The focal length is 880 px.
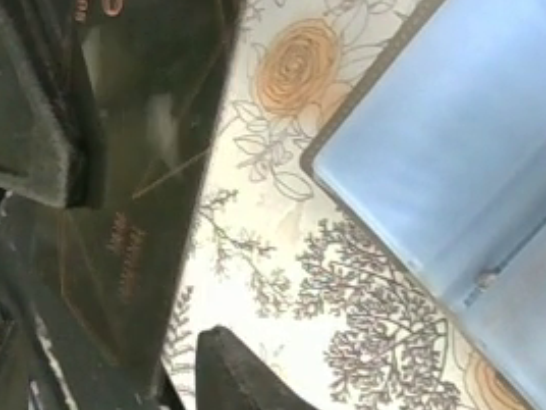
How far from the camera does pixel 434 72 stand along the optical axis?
0.27 m

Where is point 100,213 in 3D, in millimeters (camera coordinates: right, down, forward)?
(-34, 2, 169)

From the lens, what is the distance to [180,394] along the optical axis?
32.6cm

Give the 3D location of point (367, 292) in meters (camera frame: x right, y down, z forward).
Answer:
(0.029, 0.028, 0.289)

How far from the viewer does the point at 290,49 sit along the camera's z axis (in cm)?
34.5

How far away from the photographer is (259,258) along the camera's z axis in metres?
0.32

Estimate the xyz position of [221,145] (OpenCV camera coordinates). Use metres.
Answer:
(-0.022, -0.023, 0.354)

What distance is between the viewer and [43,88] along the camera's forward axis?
6.64 inches

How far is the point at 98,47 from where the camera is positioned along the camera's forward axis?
0.546 ft

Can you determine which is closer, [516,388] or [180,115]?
[180,115]

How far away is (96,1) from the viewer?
0.542 feet

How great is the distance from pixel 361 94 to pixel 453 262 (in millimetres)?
67

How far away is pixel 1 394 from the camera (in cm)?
10.9

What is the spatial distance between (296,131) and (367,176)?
5.6 cm

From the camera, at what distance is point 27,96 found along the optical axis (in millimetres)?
172

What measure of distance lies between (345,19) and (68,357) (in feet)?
0.60

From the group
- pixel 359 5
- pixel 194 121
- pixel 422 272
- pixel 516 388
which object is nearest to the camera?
pixel 194 121

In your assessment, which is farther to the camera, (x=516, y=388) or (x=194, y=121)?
(x=516, y=388)

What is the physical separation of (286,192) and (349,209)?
0.135ft

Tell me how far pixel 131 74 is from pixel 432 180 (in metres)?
0.13

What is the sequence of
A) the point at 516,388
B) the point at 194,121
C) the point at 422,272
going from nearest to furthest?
the point at 194,121
the point at 516,388
the point at 422,272

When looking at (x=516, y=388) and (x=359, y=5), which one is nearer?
(x=516, y=388)

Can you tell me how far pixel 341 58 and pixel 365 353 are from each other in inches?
4.29
